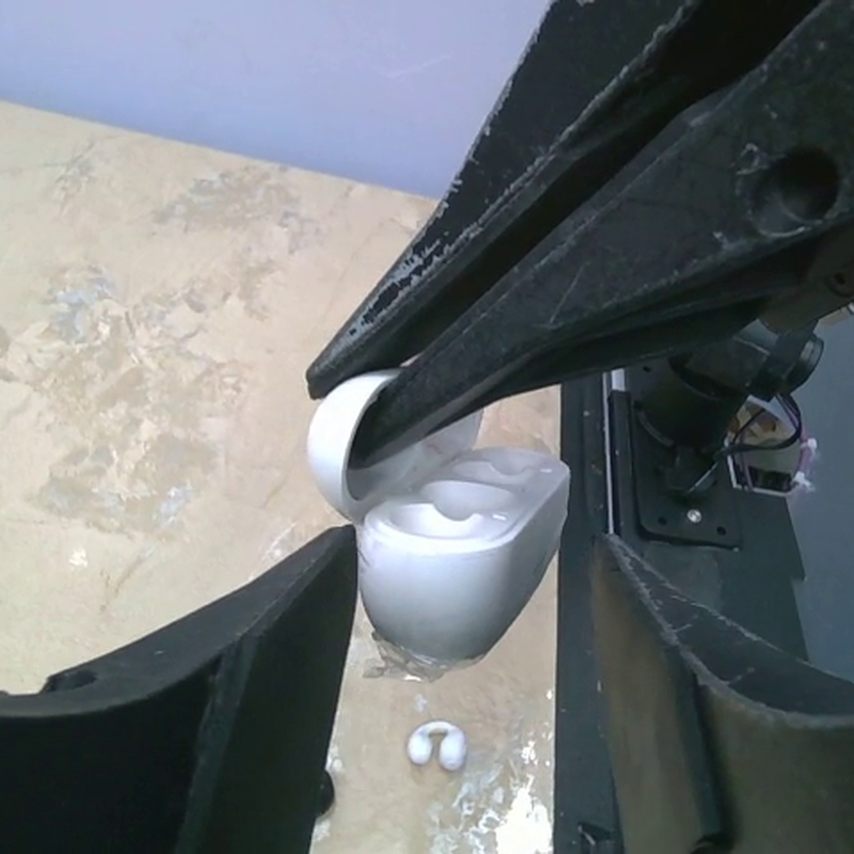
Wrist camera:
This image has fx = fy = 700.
Looking at this frame, should the TCP go left to align with the white earbud? Yes or no?

yes

Which direction, left or right, aligns the end effector with the lid?

left

The white charging case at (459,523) closer than 90 mm to the fingertips? Yes or no?

yes

